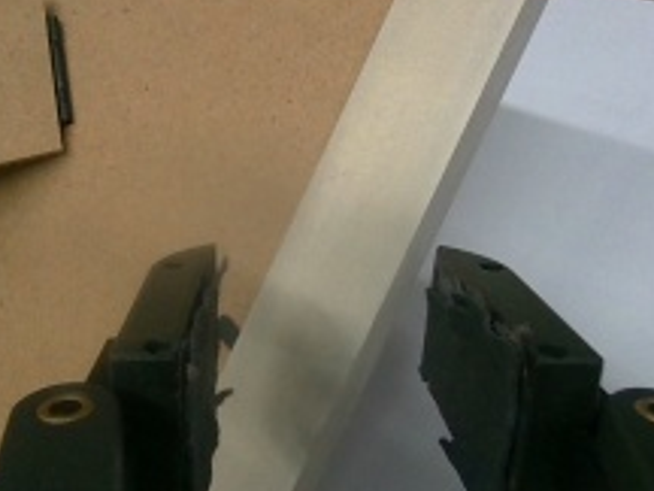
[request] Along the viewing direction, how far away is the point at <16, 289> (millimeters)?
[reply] Roughly 147 mm.
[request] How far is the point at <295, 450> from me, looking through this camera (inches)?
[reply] Roughly 3.9 in.
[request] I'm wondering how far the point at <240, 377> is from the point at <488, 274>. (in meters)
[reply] Roughly 0.044 m.
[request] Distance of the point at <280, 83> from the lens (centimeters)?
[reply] Roughly 13.4 cm.
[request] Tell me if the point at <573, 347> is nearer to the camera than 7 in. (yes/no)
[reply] Yes.
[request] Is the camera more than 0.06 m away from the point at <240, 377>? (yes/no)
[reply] Yes.
